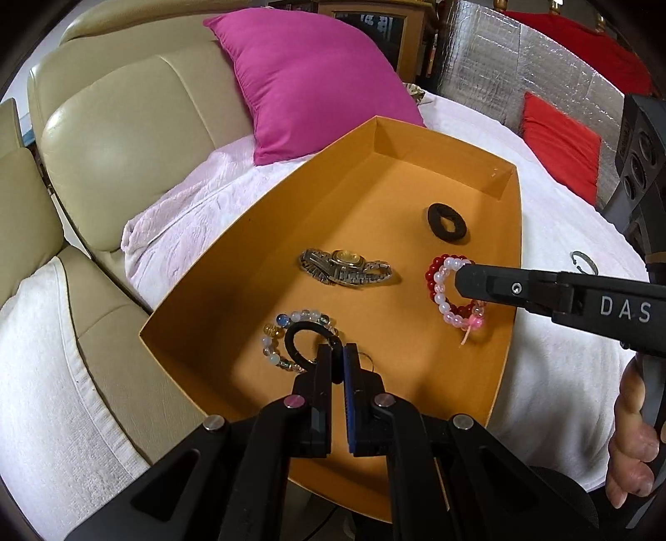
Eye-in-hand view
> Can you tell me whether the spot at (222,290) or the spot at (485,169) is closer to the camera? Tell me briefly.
The spot at (222,290) is the nearer one.
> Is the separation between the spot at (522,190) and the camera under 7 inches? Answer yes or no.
No
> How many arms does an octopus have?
An octopus has eight arms.
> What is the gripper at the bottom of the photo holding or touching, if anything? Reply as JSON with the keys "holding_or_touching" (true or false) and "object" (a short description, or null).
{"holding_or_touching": true, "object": "black ring-shaped band"}
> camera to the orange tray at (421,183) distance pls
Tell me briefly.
Roughly 11.4 inches from the viewpoint.
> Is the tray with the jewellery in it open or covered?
The tray is open at the top.
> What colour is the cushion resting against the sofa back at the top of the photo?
The cushion is bright magenta pink.
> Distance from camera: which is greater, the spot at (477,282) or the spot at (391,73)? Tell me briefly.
I'd go with the spot at (391,73).
